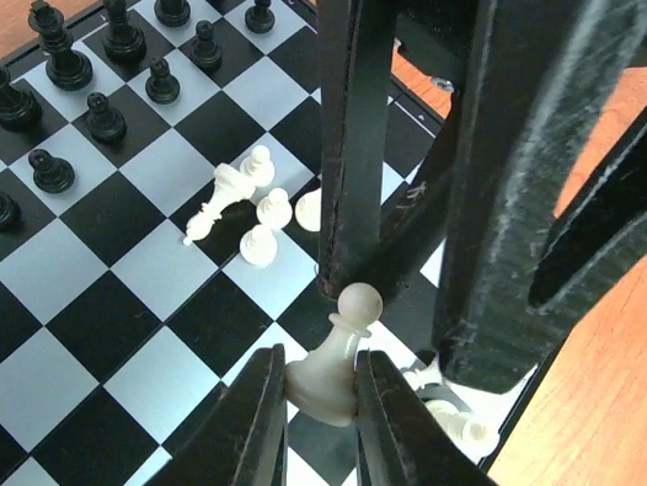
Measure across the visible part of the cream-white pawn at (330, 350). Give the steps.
True size: about 2.4 cm
Edges: (313, 417), (347, 287)
Size in pixels = sqrt((347 - 313)^2 + (417 - 287)^2) = 134 px
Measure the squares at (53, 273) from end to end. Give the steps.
True size: about 3.0 cm
Edges: (27, 243), (74, 298)
Size in pixels = sqrt((74 - 27)^2 + (298 - 243)^2) = 72 px
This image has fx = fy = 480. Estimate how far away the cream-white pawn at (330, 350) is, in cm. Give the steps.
Depth = focal length * true size / size in pixels = 480 * 2.4 / 134 = 8.6 cm
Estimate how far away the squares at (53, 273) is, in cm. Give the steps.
Depth = focal length * true size / size in pixels = 480 * 3.0 / 72 = 20.0 cm
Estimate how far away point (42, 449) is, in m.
0.172
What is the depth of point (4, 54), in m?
0.237
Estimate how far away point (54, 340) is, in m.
0.185
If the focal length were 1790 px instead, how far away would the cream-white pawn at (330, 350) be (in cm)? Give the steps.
Depth = focal length * true size / size in pixels = 1790 * 2.4 / 134 = 32.1 cm
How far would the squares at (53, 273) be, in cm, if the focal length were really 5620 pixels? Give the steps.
Depth = focal length * true size / size in pixels = 5620 * 3.0 / 72 = 234.2 cm
